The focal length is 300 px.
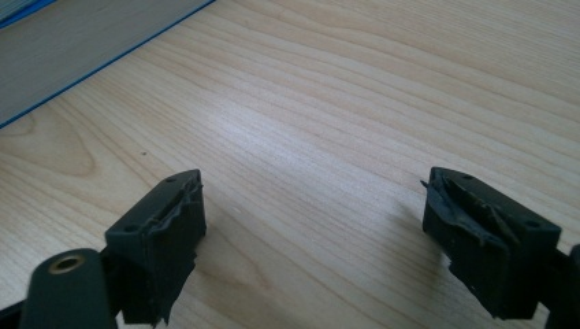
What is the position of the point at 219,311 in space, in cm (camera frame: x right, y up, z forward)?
(-2.1, -4.4, 9.0)

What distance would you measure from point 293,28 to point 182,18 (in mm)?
59

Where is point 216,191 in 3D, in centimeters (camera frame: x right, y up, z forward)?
(-2.7, -1.0, 10.9)

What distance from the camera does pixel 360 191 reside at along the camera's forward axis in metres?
0.109

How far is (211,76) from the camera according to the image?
0.450ft

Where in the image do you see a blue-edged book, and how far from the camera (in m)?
(75, 48), 0.126 m

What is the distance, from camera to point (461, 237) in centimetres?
7.1

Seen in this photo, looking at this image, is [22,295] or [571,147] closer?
[22,295]

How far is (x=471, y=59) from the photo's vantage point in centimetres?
14.2

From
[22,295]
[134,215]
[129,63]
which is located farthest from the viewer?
[129,63]

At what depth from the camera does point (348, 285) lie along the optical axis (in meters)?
0.093

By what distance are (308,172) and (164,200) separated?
5.6 centimetres

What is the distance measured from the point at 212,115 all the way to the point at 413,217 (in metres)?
0.088

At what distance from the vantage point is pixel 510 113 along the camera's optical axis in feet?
0.415

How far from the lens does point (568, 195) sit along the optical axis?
0.108 metres

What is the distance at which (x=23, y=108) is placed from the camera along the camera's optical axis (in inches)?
4.92

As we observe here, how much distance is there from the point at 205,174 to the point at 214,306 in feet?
0.151

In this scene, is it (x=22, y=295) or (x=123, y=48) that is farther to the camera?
(x=123, y=48)
